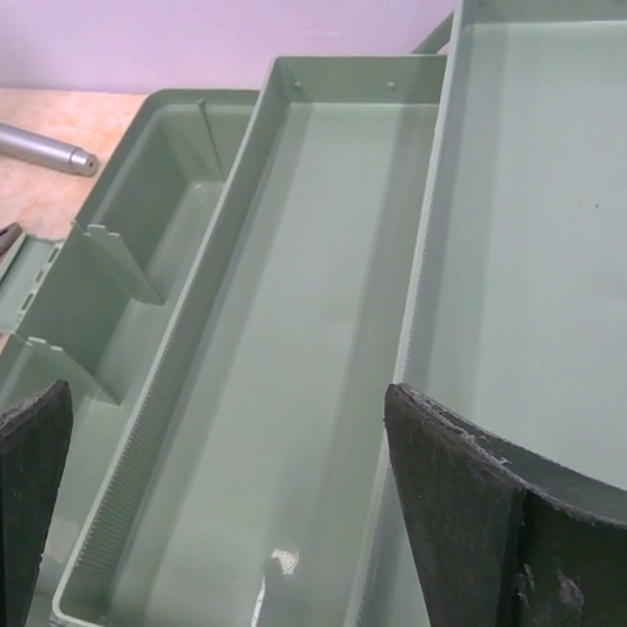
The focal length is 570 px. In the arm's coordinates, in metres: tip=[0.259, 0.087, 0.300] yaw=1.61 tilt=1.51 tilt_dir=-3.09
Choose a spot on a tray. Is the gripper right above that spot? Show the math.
Tray: pixel (227, 538)
Where the gripper would land: (278, 551)
Offset right in the picture ~ -0.026 m
Offset up in the picture ~ 0.007 m
Picture right, in the arm's axes = (cos(yaw), sin(yaw)) = (cos(1.61), sin(1.61)) = (-0.039, 0.999)
Picture up, in the arm's axes = (-sin(yaw), cos(yaw)) = (-0.999, -0.039)
Move = offset right * picture right + offset up * picture up = -0.026 * (-0.039, 0.999) + 0.007 * (-0.999, -0.039) = (-0.006, -0.026) m
Goal = tip + move = (0.259, 0.087) + (-0.006, -0.026) = (0.253, 0.061) m
Length of the move = sqrt((-0.006)**2 + (-0.026)**2) = 0.027 m
Lined up (within 0.02 m)? 0.027 >= 0.02, so no
